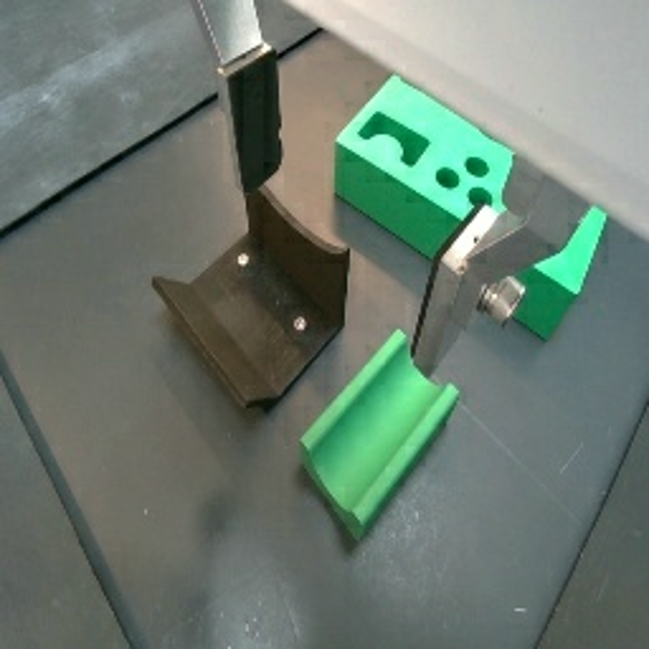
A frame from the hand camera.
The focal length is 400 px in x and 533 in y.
(1) does the spot at pixel column 267, row 320 exceed 17 cm in distance from the camera
Solution: yes
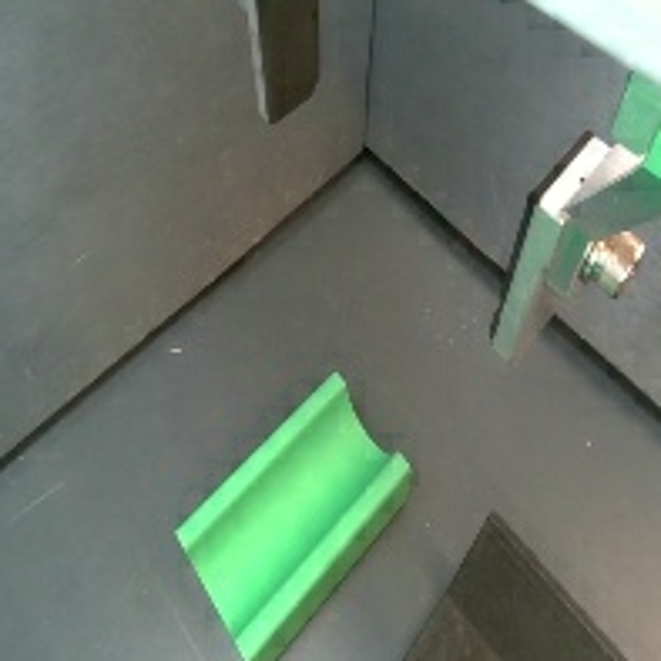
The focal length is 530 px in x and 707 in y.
(2) does the fixture at pixel column 290, row 525 exceed 50 cm in distance from the camera
Solution: no
